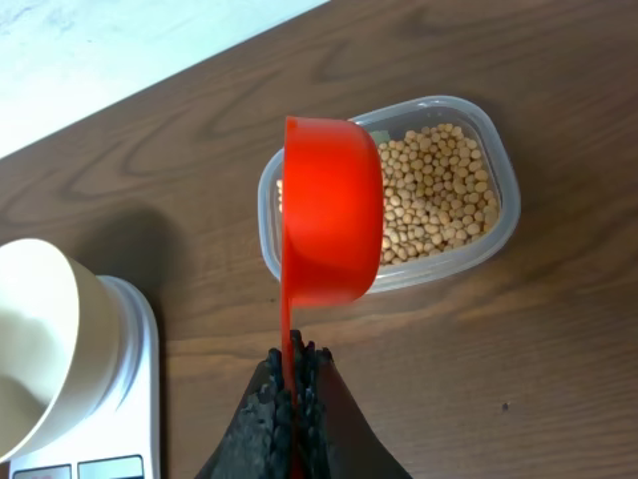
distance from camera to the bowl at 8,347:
14 in
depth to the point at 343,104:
16 in
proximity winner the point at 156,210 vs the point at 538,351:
The point at 538,351
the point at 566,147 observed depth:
13 in
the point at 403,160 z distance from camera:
12 in
